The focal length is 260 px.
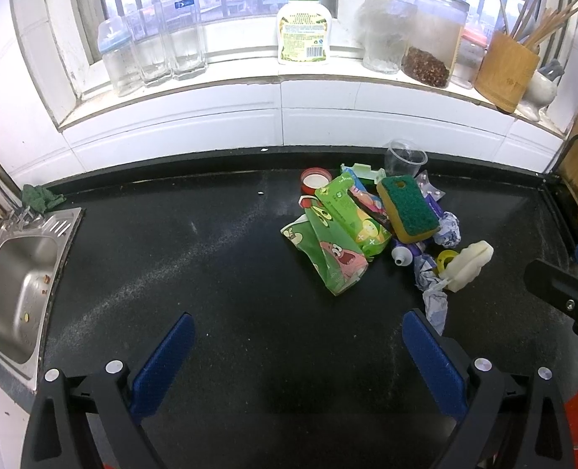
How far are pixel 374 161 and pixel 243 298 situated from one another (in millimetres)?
312

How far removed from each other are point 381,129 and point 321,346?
1.129ft

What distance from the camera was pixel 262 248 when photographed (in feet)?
1.17

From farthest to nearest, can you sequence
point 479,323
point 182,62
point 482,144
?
point 482,144
point 182,62
point 479,323

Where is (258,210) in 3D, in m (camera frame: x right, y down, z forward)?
(-0.048, -0.036, 0.392)

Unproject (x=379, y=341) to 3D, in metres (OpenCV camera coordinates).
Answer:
(0.109, 0.130, 0.279)

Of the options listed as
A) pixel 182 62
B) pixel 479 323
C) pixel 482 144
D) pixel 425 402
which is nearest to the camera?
pixel 425 402

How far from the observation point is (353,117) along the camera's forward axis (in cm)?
36.7

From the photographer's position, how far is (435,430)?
206mm

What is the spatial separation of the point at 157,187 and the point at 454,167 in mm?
571

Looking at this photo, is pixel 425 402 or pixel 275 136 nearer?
pixel 425 402

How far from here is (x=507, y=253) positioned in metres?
0.33

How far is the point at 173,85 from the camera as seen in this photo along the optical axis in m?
0.32

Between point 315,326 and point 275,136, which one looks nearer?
point 315,326

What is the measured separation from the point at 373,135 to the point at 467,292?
0.964ft

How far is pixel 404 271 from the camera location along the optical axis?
0.33 metres

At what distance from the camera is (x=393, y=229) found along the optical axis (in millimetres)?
331

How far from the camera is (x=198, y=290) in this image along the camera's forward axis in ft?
1.06

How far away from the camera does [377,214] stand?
1.102 ft

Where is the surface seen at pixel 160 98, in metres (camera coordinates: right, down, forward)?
(-0.200, -0.212, 0.322)

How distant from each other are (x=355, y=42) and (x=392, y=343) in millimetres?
450

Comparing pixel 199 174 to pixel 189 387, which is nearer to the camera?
pixel 189 387

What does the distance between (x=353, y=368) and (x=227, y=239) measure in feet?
0.80
